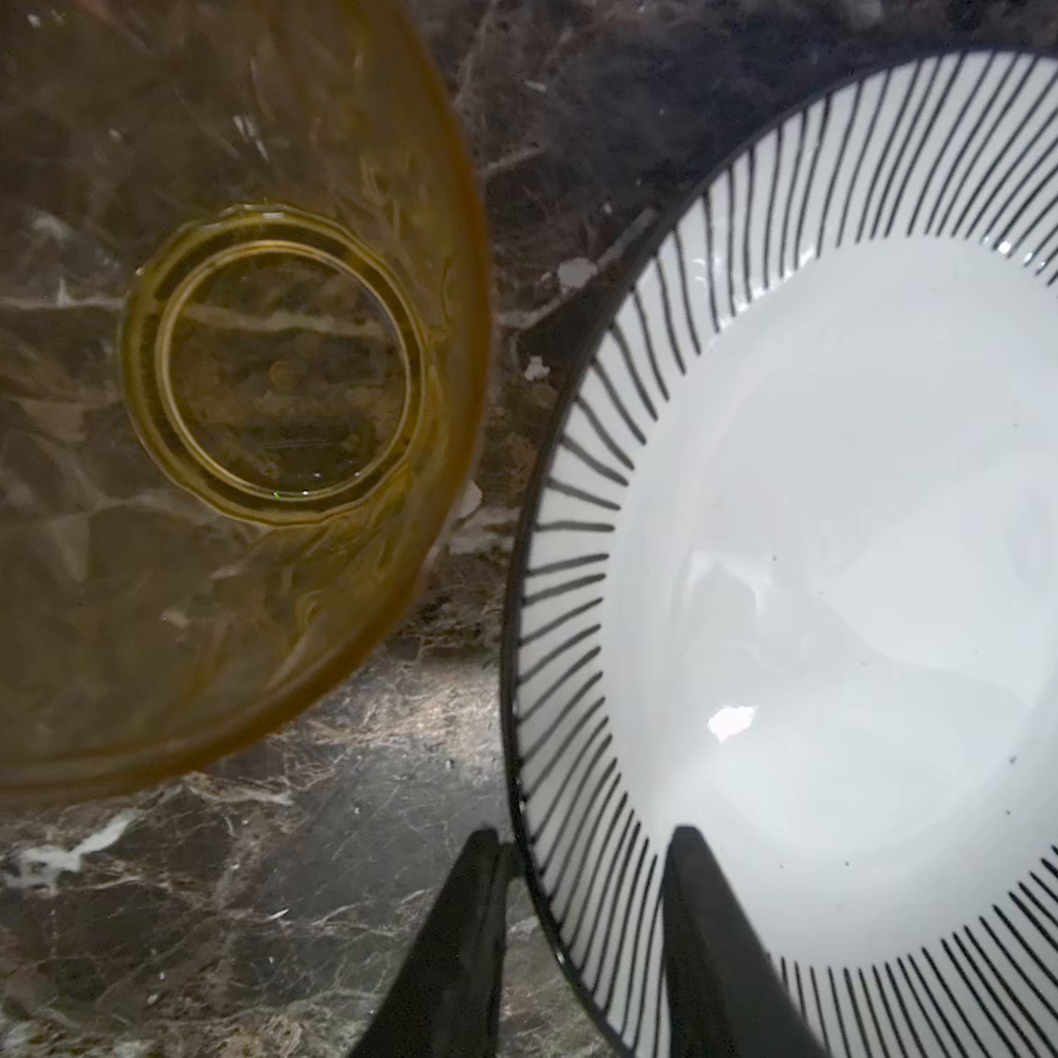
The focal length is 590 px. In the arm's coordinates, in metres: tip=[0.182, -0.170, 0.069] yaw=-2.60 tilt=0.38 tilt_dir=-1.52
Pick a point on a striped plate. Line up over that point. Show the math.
Striped plate: pixel (890, 548)
Going straight down, the gripper lands at: (531, 700)
Offset right in the image ~ 0.083 m
Offset up in the image ~ 0.040 m
Image right, in the arm's axes = (cos(yaw), sin(yaw)) = (cos(-2.60), sin(-2.60)) = (-0.857, -0.516)
Image up, in the arm's axes = (-sin(yaw), cos(yaw)) = (0.516, -0.857)
Move = offset right * image right + offset up * image up = 0.083 * (-0.857, -0.516) + 0.040 * (0.516, -0.857) = (-0.050, -0.077) m
Target = tip + move = (0.182, -0.170) + (-0.050, -0.077) = (0.132, -0.247) m
Distance to move = sqrt((-0.050)**2 + (-0.077)**2) = 0.092 m
Lined up before the move (within 0.02 m)? 0.092 >= 0.02, so no
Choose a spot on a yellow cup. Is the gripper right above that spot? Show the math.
Yellow cup: pixel (276, 375)
Going straight down, the gripper lands at: (531, 700)
Offset right in the image ~ -0.057 m
Offset up in the image ~ 0.078 m
Image right, in the arm's axes = (cos(yaw), sin(yaw)) = (cos(-2.60), sin(-2.60)) = (-0.857, -0.516)
Image up, in the arm's axes = (-sin(yaw), cos(yaw)) = (0.516, -0.857)
Move = offset right * image right + offset up * image up = -0.057 * (-0.857, -0.516) + 0.078 * (0.516, -0.857) = (0.089, -0.037) m
Target = tip + move = (0.182, -0.170) + (0.089, -0.037) = (0.271, -0.207) m
Distance to move = sqrt(0.089**2 + (-0.037)**2) = 0.096 m
Lined up (within 0.02 m)? 0.096 >= 0.02, so no
